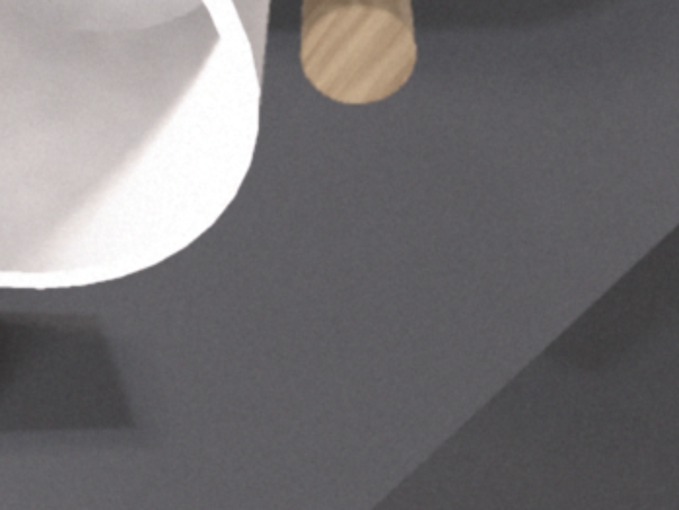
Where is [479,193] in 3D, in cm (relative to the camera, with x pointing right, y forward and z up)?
(3.7, 25.4, 1.6)

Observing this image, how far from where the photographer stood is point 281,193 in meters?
0.254

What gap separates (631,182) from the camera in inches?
9.91

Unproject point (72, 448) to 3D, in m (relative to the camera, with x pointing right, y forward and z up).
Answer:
(-0.093, 0.338, -0.068)

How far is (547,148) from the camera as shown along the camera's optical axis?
0.800 ft

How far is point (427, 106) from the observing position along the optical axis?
234 millimetres

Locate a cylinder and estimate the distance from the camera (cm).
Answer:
(357, 14), 17.8 cm

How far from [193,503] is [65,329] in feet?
0.343

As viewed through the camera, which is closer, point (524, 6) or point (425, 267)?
point (524, 6)

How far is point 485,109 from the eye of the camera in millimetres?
235

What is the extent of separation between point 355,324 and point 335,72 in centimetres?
11.9

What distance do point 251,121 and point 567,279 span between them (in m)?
0.161

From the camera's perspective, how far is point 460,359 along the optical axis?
0.996 feet

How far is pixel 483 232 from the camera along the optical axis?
265 millimetres

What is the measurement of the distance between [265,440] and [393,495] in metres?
1.804

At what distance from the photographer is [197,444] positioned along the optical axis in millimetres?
337
